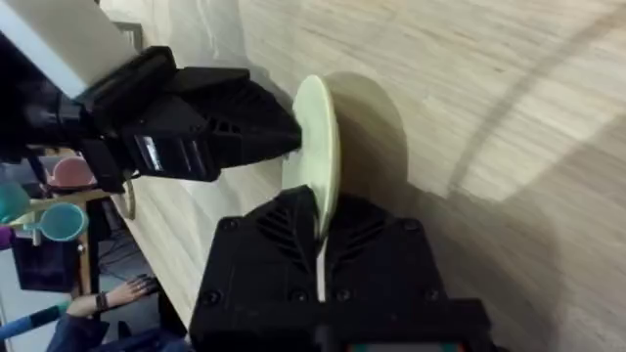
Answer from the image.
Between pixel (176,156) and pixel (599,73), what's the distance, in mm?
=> 206 mm
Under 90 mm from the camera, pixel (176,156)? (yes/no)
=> no
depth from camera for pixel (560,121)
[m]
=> 0.14 m
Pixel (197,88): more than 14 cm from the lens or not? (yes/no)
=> yes
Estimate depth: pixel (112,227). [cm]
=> 297 cm
